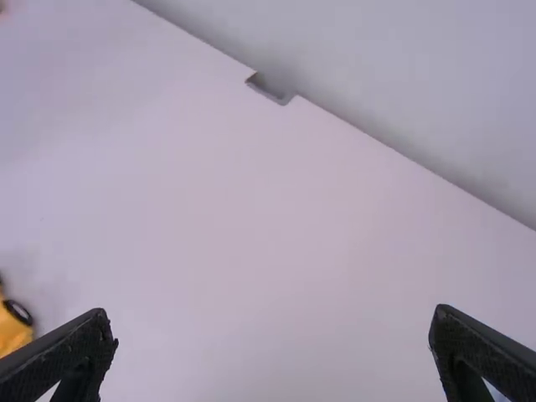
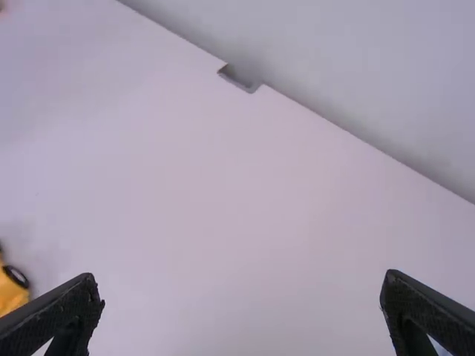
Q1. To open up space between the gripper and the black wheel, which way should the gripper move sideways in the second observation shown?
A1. right

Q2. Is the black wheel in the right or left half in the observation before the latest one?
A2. left

